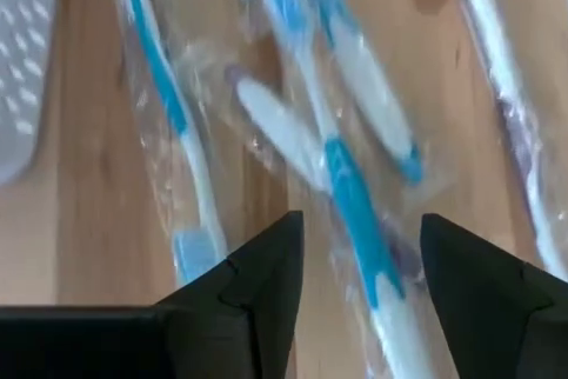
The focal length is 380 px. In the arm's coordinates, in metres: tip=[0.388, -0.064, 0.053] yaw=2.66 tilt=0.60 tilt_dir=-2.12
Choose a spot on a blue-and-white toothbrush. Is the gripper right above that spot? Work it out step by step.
Blue-and-white toothbrush: at (345, 195)
Spot straight below the gripper: (354, 243)
Error right in the picture ≈ -0.003 m
Error up in the picture ≈ 0.017 m
Picture right, in the arm's axes = (cos(yaw), sin(yaw)) = (cos(2.66), sin(2.66)) = (-0.886, 0.463)
Picture up, in the arm's axes = (-sin(yaw), cos(yaw)) = (-0.463, -0.886)
Move = error right × picture right + error up × picture up = -0.003 × (-0.886, 0.463) + 0.017 × (-0.463, -0.886) = (-0.005, -0.016) m
Target = tip + move = (0.388, -0.064) + (-0.005, -0.016) = (0.383, -0.080) m
Length of the move = √((-0.005)² + (-0.016)²) = 0.017 m
Lined up (within 0.02 m)? 0.017 < 0.02, so yes
